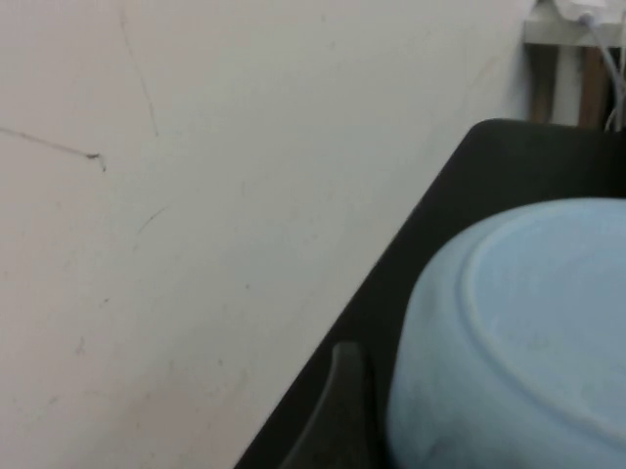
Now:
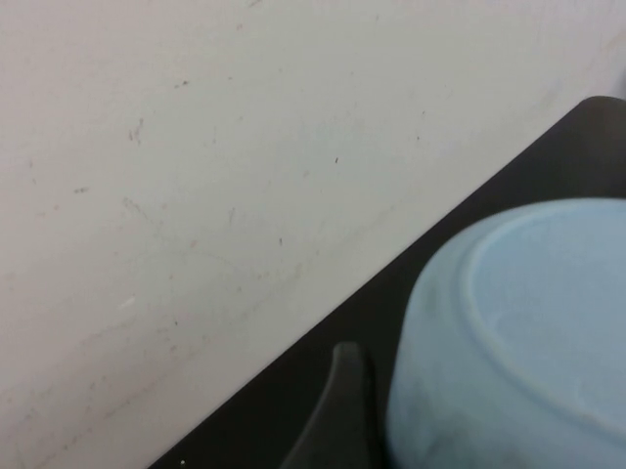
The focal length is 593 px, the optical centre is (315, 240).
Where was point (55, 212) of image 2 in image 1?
[33, 424]
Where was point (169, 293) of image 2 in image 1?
[137, 440]
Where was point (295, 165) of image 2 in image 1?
[213, 308]
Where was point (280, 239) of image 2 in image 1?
[218, 364]
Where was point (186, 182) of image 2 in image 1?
[126, 360]
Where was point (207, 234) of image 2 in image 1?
[155, 387]
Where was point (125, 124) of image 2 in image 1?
[68, 346]
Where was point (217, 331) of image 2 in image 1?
[187, 451]
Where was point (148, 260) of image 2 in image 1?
[113, 425]
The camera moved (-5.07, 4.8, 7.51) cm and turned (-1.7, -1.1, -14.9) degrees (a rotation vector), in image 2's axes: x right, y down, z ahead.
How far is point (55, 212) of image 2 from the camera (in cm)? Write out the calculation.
Same point in image 1: (33, 424)
Lens distortion: small
With the camera's turn undone = (33, 424) rotated by (1.7, 1.1, 14.9) degrees = (14, 328)
Disparity in y = 328 - 212 = 116 px
Pixels from centre = 328 - 240 = 88 px
Depth = (focal length * move down - pixels from centre * move ahead) / disparity = (593 * 4.8 - 88 * 7.51) / 116 = (2846.4 - 660.88) / 116 = 2185.52 / 116 = 18.8 cm
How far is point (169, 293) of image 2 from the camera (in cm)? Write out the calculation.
Same point in image 1: (137, 440)
Lens distortion: small
With the camera's turn undone = (137, 440) rotated by (1.7, 1.1, 14.9) degrees = (108, 370)
Disparity in y = 370 - 293 = 77 px
Pixels from centre = 370 - 240 = 130 px
Depth = (focal length * move down - pixels from centre * move ahead) / disparity = (593 * 4.8 - 130 * 7.51) / 77 = (2846.4 - 976.3) / 77 = 1870.1 / 77 = 24.3 cm
